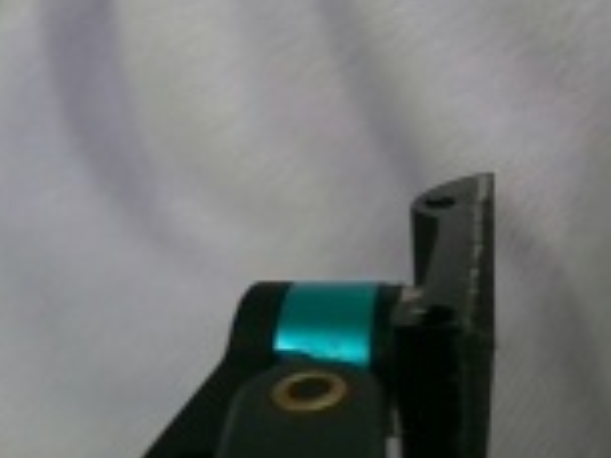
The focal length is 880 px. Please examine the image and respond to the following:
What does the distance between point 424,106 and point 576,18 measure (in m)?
0.032

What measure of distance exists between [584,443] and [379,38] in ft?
0.283

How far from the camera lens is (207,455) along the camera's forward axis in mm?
74

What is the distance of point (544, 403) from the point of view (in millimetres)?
126

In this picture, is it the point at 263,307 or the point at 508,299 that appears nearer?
the point at 263,307

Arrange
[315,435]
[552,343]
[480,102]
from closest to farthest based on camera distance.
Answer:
[315,435], [552,343], [480,102]

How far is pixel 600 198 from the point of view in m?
0.131

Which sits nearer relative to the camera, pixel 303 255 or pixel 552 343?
pixel 552 343

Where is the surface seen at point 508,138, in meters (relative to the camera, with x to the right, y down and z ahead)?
(0.035, -0.016, 0.149)

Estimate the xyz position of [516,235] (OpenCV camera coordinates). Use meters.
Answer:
(0.035, 0.001, 0.141)

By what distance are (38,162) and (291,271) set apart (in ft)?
0.199

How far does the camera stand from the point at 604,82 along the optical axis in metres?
0.141

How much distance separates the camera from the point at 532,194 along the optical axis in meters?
0.141

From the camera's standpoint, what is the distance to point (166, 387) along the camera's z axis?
0.157 meters

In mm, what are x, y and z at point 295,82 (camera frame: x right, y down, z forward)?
(-1, -29, 175)

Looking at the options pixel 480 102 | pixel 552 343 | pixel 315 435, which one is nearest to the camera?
pixel 315 435

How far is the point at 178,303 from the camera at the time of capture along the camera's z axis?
0.557ft

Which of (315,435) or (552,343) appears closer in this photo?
(315,435)

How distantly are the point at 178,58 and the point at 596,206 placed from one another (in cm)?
9.2

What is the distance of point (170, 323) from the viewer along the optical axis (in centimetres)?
16.7

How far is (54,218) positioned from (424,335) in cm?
12.5

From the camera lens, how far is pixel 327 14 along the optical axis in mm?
176

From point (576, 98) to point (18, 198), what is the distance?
11.2 cm
